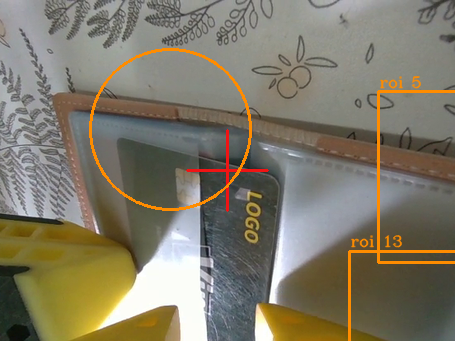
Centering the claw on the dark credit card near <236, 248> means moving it 6 millimetres to the right and 17 millimetres up.
